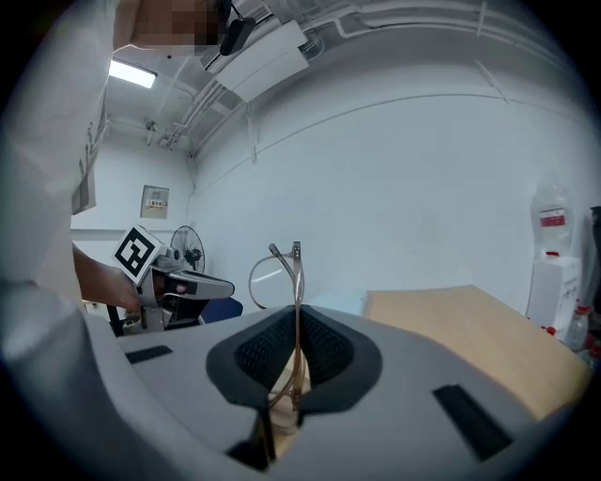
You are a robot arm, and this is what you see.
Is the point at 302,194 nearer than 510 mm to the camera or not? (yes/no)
No.
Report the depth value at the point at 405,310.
Approximately 516 mm.
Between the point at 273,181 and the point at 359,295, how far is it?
Approximately 1193 mm.
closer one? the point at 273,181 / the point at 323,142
The point at 323,142.
